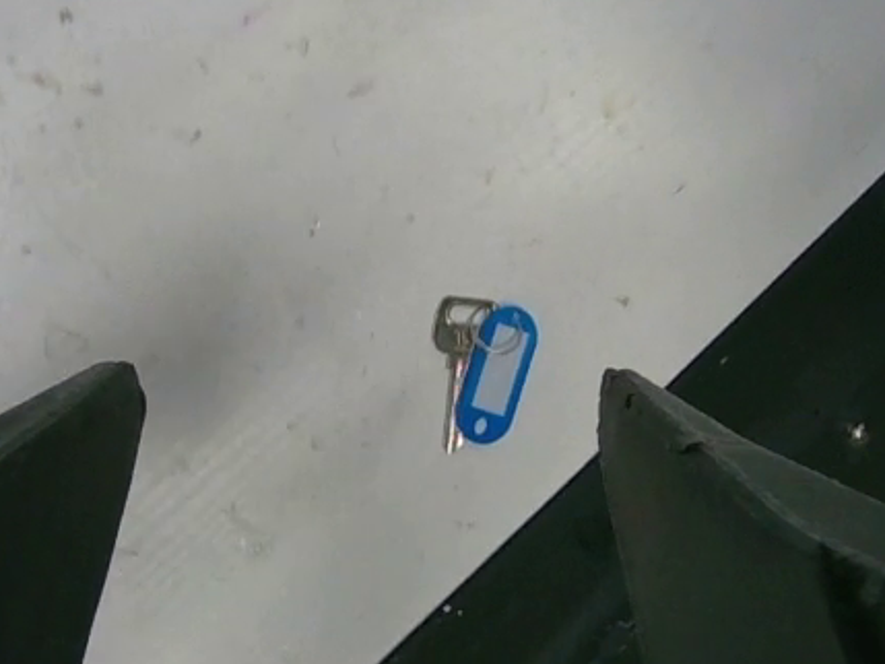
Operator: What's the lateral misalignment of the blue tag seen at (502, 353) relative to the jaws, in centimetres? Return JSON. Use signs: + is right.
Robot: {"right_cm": 4.0}
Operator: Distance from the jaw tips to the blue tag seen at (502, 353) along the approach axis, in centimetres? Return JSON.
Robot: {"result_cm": 9.5}
